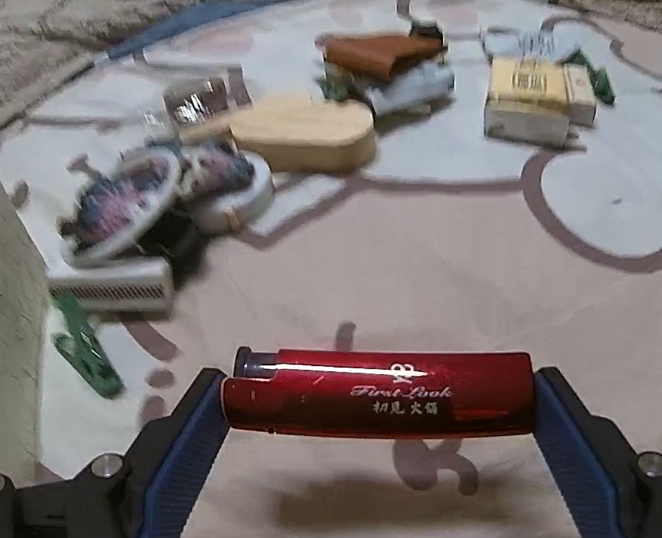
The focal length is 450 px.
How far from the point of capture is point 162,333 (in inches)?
7.97

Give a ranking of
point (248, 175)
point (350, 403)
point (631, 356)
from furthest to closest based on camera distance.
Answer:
1. point (248, 175)
2. point (631, 356)
3. point (350, 403)

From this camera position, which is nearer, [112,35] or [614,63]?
[614,63]

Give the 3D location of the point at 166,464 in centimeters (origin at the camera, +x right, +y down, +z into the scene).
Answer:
(-3.2, 3.7, 7.6)

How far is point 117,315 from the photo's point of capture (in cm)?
20.8

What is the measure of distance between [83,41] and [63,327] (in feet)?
1.26

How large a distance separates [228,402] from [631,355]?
0.529ft

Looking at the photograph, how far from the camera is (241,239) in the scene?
9.32 inches

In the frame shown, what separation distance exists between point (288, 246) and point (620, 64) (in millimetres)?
342

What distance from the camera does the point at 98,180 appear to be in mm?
202

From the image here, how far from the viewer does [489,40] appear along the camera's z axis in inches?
12.88

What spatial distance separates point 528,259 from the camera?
0.650 feet

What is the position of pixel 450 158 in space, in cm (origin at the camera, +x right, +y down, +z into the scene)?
(7.0, -6.5, 25.1)

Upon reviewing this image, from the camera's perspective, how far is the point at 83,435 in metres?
0.17

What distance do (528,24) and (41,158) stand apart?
460mm

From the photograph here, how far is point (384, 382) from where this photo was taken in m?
0.11

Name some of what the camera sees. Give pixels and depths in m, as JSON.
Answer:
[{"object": "bed sheet", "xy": [452, 209], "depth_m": 0.226}, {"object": "red lighter", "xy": [380, 394], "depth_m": 0.105}, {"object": "wooden case", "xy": [307, 133], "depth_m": 0.252}, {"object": "yellow pack", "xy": [528, 96], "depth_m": 0.241}, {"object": "white slatted box", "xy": [112, 284], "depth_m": 0.194}, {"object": "green clip", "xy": [87, 347], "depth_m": 0.180}]

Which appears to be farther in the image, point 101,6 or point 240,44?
point 101,6
